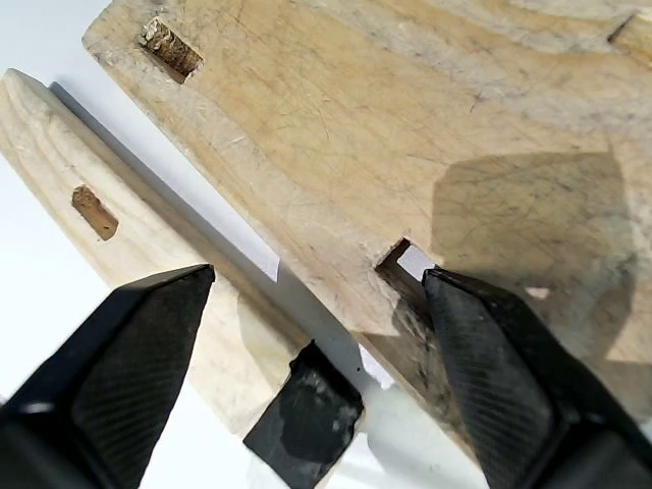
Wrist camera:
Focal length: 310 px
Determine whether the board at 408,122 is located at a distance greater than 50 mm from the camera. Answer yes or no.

yes

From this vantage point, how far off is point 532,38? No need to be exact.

approximately 96 mm

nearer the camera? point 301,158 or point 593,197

point 593,197

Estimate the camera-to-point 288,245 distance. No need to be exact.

approximately 104 mm

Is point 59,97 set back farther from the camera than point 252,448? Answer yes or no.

yes

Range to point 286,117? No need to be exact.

approximately 117 mm

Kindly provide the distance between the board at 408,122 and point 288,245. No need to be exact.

approximately 58 mm

